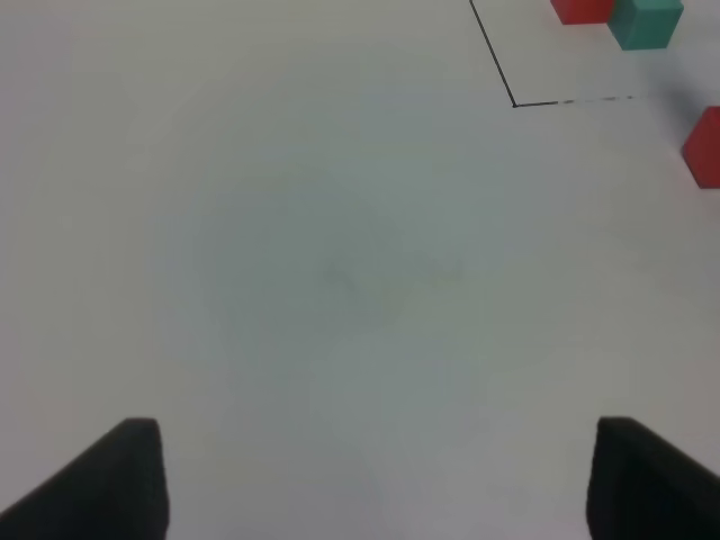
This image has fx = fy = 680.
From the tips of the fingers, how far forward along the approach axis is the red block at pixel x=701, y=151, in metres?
0.367
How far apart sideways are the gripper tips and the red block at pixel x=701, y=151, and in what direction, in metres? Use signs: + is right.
0.230
